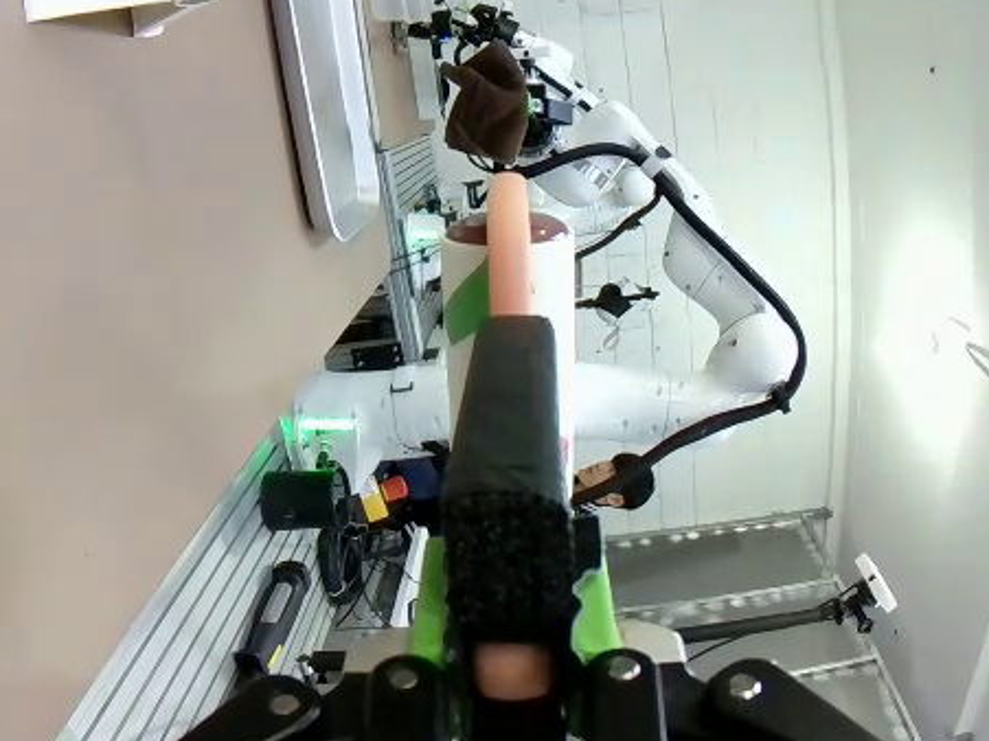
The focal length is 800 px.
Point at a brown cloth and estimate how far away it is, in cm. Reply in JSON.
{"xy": [485, 123], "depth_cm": 92.5}
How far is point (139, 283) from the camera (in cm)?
47.5
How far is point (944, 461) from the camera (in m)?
2.83
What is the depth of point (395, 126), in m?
2.36
